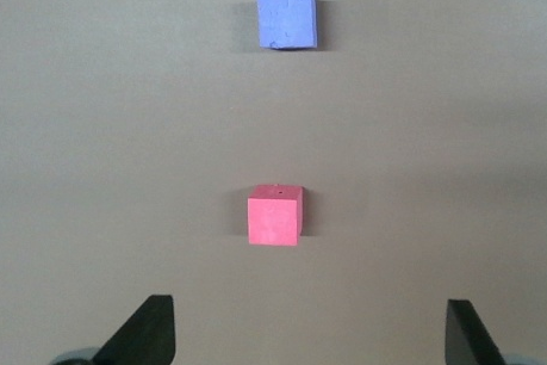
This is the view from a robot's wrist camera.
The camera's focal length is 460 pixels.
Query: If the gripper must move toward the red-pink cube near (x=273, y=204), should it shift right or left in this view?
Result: left
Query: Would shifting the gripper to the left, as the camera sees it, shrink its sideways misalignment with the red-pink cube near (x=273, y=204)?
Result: yes
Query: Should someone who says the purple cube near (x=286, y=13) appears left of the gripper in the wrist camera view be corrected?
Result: no
